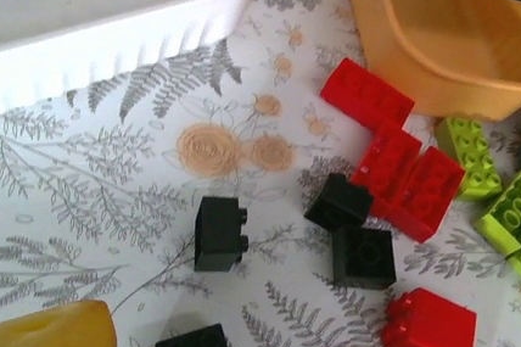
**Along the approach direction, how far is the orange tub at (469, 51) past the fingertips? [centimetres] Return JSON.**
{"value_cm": 37.8}

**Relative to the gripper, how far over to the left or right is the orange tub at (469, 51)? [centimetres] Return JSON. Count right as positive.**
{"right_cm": 13.4}

